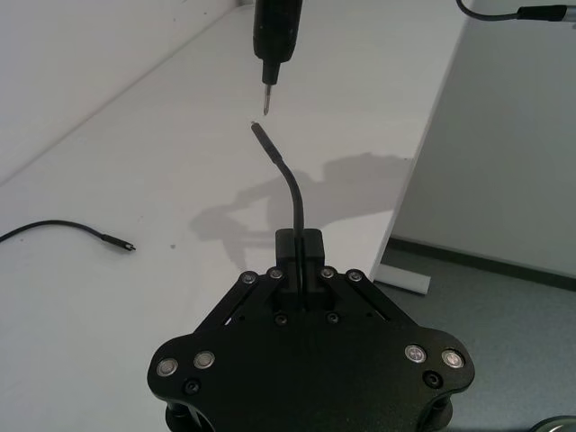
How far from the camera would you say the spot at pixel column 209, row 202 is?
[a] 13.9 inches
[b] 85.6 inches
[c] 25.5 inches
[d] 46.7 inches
[a] 13.9 inches

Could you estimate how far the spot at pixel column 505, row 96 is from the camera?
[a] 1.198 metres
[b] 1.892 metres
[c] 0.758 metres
[c] 0.758 metres

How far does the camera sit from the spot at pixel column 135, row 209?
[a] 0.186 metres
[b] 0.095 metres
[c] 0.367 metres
[c] 0.367 metres

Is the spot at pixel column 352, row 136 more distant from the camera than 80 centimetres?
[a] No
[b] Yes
[a] No

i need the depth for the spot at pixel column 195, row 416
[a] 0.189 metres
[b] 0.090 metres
[b] 0.090 metres

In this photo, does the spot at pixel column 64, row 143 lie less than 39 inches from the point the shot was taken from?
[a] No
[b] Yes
[b] Yes

